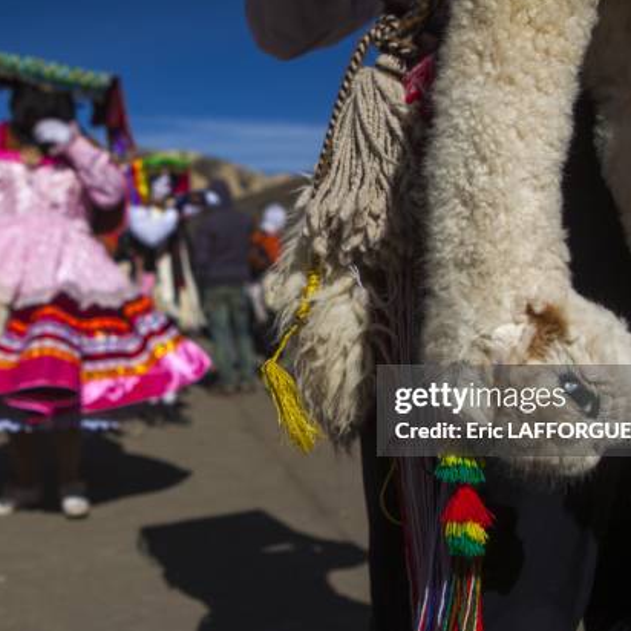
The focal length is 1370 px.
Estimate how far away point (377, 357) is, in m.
2.788
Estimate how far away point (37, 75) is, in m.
5.040
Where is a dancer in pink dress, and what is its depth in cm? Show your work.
Position in the image: (32, 305)
Endpoints: (9, 512), (42, 85)
Apparent size = sqrt((42 - 9)^2 + (512 - 85)^2) = 428 px
True size: about 154.6 cm
Depth = focal length * true size / apparent size = 1370 * 154.6 / 428 = 494.9 cm
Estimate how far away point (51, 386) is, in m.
4.733
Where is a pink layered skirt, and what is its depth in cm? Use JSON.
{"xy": [39, 368], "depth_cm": 473.1}
